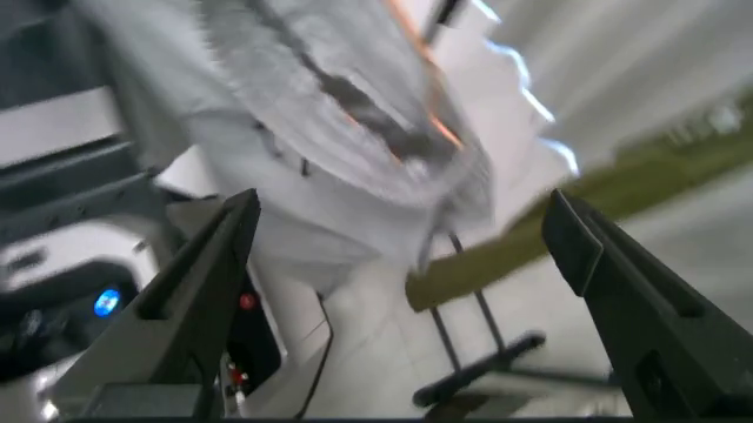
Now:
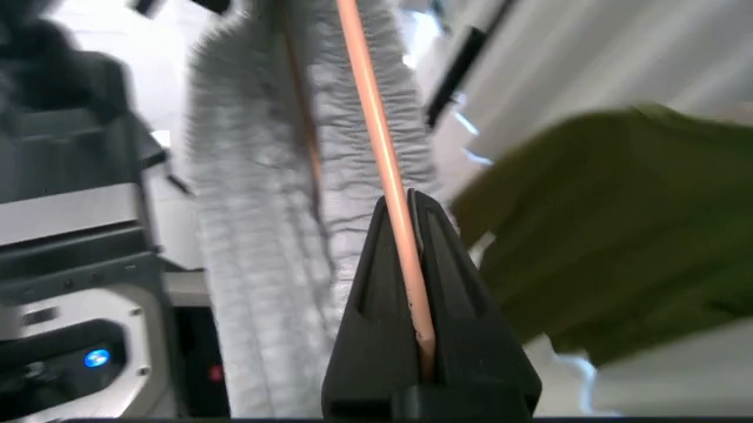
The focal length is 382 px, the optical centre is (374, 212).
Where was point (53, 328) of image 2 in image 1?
[45, 272]
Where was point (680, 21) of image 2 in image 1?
out of view
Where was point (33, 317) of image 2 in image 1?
[19, 263]
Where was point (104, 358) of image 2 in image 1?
[114, 303]
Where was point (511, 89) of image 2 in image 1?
out of view
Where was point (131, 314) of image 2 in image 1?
[135, 249]
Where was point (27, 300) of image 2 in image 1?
[7, 242]
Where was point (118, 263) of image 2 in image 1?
[108, 190]
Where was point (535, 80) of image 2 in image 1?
out of view
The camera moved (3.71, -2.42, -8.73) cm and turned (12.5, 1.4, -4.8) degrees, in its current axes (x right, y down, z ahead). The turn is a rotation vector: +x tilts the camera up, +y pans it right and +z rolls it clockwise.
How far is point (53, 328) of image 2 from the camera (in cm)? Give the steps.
Same point in image 1: (45, 272)
Lens distortion: too large to triangulate
Depth ≈ 36.7 cm
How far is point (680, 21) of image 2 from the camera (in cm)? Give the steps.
Same point in image 1: out of view, so can't triangulate
Depth ≈ 87.8 cm
